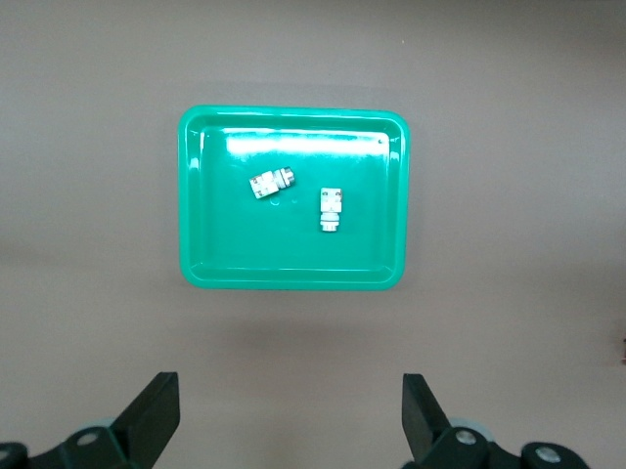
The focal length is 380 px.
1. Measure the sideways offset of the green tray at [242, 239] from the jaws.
Looks like 104 mm left.
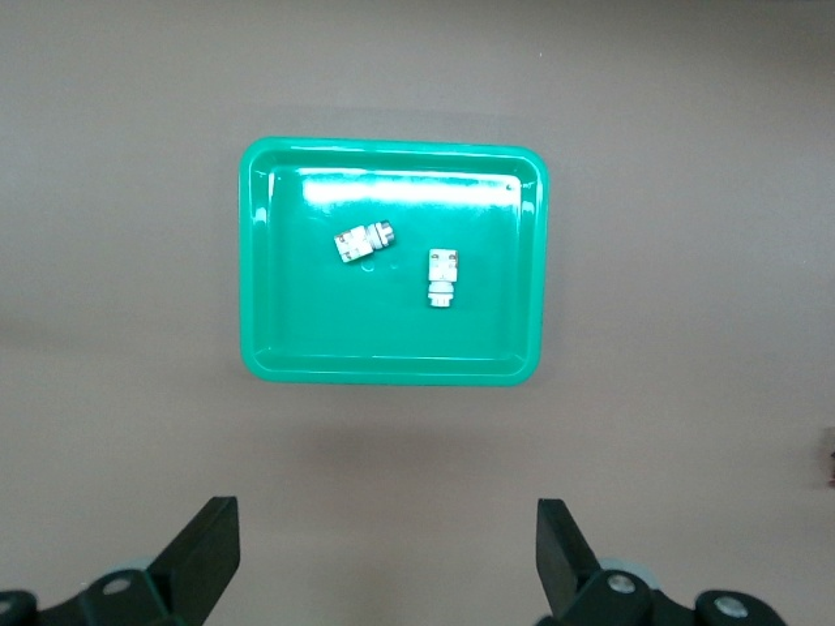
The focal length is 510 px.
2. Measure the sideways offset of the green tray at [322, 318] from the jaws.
Looks like 104 mm left.
